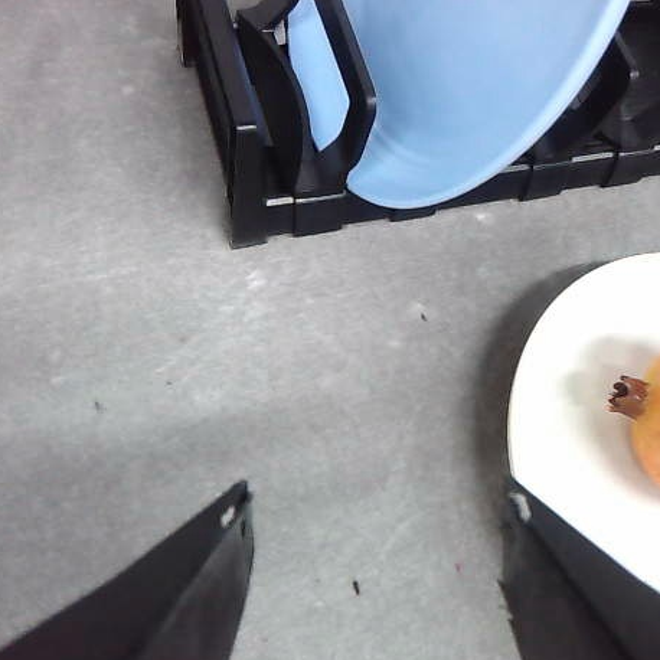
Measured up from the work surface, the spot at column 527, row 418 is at 0.016 m.
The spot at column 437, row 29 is 0.072 m above the work surface.
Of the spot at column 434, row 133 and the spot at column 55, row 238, the spot at column 434, row 133 is higher.
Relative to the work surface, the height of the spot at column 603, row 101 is 0.060 m.
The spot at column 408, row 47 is 0.056 m above the work surface.
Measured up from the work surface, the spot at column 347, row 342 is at 0.000 m.
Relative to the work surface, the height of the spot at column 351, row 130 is 0.055 m.
